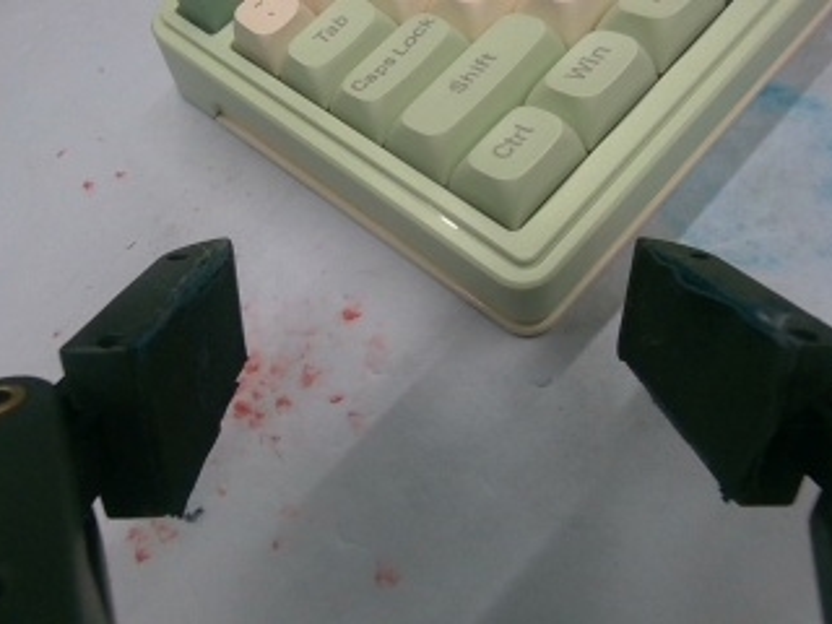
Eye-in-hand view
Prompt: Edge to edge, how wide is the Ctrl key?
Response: 2.2 centimeters

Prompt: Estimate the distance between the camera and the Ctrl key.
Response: 10.7 centimeters

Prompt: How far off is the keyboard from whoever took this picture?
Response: 11.7 centimeters

